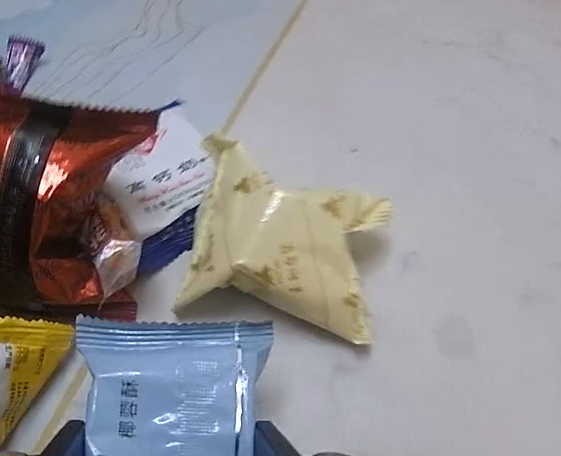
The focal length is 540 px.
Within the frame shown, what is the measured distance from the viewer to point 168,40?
32.1cm

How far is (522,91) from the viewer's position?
322 mm

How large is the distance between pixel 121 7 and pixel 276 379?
0.276 meters

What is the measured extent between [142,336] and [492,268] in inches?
6.58

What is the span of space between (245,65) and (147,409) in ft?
0.751

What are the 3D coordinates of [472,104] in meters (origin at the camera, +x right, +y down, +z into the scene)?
(0.115, -0.075, 0.306)

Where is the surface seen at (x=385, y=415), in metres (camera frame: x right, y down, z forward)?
(0.041, 0.068, 0.193)

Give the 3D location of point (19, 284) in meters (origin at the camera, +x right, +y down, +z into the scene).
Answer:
(-0.089, 0.018, 0.172)

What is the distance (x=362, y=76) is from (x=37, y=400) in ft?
0.801

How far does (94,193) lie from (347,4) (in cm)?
25.2

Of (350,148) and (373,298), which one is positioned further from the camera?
(350,148)

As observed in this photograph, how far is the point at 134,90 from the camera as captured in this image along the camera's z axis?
29.0 centimetres

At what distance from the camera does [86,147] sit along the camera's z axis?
17.9cm

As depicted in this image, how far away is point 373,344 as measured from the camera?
0.210m

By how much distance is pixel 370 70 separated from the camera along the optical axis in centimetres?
31.5

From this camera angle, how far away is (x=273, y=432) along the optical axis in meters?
0.121

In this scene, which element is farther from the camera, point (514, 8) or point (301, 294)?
point (514, 8)

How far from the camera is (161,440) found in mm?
124

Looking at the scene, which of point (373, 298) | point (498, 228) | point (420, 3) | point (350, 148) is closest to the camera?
point (373, 298)

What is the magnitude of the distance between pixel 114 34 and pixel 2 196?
0.638ft

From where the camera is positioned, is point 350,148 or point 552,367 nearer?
point 552,367

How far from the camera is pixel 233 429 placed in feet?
0.418

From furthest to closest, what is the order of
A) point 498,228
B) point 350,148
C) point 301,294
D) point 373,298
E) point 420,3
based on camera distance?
point 420,3
point 350,148
point 498,228
point 373,298
point 301,294
